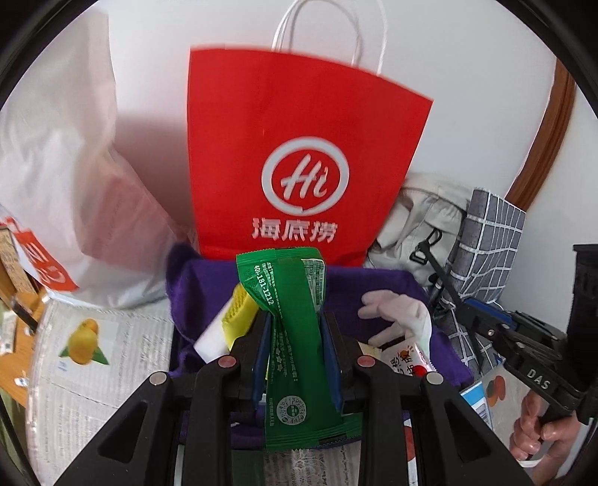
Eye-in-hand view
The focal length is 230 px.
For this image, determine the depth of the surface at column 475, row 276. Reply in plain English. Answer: About 0.276 meters.
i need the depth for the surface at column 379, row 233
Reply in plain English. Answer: Its depth is about 0.319 meters.
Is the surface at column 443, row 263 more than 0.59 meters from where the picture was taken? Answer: no
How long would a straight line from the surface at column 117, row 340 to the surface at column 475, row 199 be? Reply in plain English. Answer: That's roughly 0.494 meters.
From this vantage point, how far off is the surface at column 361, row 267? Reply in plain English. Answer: Roughly 0.327 meters.
